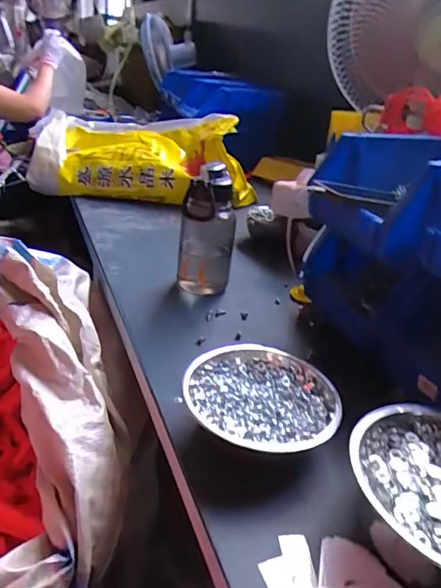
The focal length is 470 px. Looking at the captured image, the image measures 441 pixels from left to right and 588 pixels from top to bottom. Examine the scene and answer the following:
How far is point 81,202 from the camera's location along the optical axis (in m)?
1.216

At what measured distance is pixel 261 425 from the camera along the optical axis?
0.475m

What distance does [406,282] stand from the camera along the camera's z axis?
0.612 m

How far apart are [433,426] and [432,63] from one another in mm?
733

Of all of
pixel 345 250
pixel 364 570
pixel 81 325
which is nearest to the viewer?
pixel 364 570

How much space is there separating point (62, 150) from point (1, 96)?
303mm

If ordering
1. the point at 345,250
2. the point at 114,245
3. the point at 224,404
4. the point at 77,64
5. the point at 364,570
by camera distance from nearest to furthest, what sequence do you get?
the point at 364,570 < the point at 224,404 < the point at 345,250 < the point at 114,245 < the point at 77,64

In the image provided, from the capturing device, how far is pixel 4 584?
481 mm

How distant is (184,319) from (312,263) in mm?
265

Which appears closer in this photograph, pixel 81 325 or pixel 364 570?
pixel 364 570

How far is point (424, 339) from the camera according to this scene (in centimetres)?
63.0

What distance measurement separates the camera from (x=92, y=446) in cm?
57.4

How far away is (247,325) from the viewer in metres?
0.757

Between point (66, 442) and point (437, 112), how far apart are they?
2.533 ft

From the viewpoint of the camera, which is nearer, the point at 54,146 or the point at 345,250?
the point at 345,250

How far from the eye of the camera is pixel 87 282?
83.9 cm

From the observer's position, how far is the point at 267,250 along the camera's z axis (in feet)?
3.654

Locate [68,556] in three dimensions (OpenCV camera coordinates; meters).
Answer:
(-0.164, 0.284, 0.506)

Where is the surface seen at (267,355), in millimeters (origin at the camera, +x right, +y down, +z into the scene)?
(59, 77, 583)

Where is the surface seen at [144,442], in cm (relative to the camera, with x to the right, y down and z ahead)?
(-12.8, 24.9, 78.5)

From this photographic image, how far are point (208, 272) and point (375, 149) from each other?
0.339 metres

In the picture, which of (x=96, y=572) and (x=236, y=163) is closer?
(x=96, y=572)

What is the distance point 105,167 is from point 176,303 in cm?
55.4
